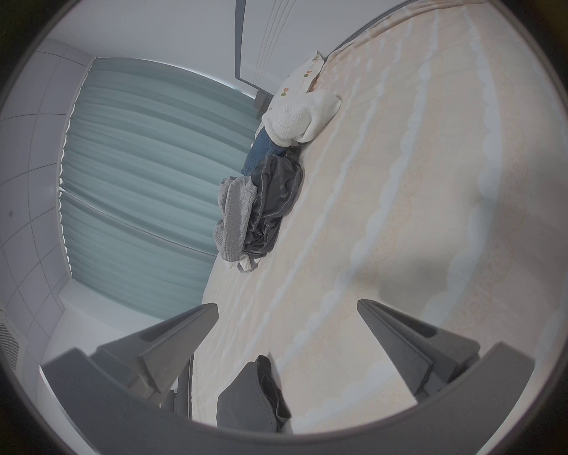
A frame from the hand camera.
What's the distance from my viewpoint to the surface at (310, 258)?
186 millimeters

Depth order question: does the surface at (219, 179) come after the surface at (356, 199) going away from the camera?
yep

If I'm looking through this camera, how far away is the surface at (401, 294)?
83 millimeters

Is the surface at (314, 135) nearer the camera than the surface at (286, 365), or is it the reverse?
the surface at (286, 365)

